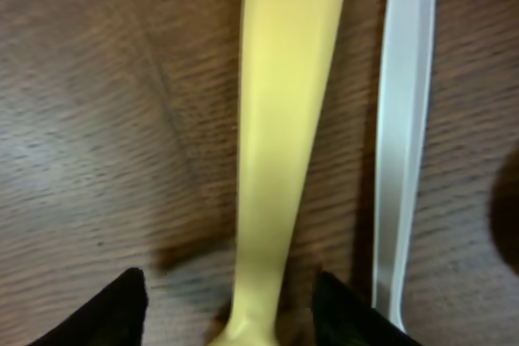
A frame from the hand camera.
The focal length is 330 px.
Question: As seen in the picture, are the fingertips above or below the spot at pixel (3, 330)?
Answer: above

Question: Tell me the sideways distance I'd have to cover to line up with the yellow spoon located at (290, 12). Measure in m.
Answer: right 0.014 metres

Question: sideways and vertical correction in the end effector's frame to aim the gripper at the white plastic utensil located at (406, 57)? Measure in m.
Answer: right 0.045 metres, then up 0.062 metres

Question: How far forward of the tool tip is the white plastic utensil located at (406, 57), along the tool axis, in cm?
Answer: about 1.4 centimetres

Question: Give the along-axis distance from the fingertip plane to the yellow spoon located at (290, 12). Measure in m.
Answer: about 0.012 metres

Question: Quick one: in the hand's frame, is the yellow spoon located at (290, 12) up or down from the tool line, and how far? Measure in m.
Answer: up 0.072 metres

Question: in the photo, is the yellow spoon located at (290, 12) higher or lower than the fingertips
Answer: higher

